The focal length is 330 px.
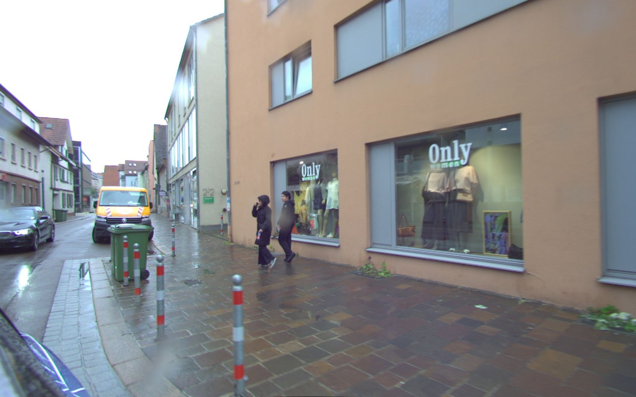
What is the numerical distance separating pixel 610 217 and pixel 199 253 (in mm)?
14965

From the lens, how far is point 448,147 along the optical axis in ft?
20.8

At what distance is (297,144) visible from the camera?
8866mm

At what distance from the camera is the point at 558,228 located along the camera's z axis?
443 centimetres

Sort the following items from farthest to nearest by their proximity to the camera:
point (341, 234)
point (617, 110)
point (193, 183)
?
point (193, 183) → point (341, 234) → point (617, 110)

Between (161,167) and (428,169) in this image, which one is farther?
(161,167)

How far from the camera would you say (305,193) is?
10567 millimetres

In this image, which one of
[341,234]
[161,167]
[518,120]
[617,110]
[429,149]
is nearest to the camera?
[617,110]

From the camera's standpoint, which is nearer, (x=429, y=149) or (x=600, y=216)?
(x=600, y=216)

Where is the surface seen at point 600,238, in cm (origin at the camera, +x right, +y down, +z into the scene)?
(355, 49, 409)

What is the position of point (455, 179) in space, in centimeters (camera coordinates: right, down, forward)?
(270, -32, 627)

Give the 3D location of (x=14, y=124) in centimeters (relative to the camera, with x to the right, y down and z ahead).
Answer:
(-2025, -478, 2239)

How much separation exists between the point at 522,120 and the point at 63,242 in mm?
15537

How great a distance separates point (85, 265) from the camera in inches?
329

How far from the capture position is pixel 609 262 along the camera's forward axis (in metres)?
4.07

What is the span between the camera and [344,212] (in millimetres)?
7562

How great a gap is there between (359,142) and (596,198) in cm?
411

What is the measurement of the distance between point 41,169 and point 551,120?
1665 inches

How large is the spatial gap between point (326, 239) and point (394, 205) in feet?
7.32

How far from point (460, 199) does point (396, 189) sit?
3.92 feet

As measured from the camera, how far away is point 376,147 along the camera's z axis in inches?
274

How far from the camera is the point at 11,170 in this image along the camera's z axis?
23289 millimetres

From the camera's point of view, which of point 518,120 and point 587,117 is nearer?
point 587,117
